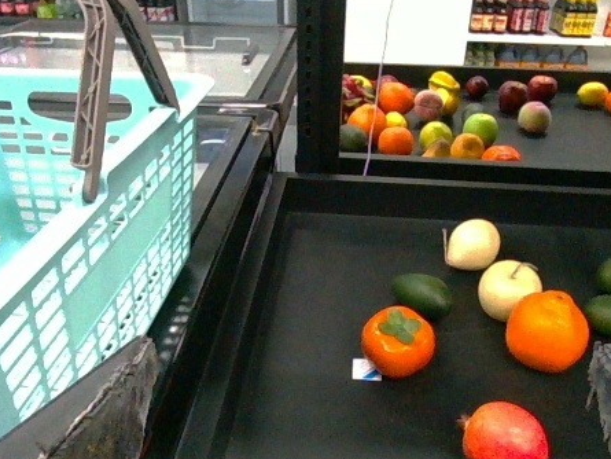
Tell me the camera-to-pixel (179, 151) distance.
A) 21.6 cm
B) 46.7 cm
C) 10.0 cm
B
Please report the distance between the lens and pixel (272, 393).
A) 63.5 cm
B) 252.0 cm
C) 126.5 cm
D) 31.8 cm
A
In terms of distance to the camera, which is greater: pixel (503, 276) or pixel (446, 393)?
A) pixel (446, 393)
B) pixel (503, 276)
B
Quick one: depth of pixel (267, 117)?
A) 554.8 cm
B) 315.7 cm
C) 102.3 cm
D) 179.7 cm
C
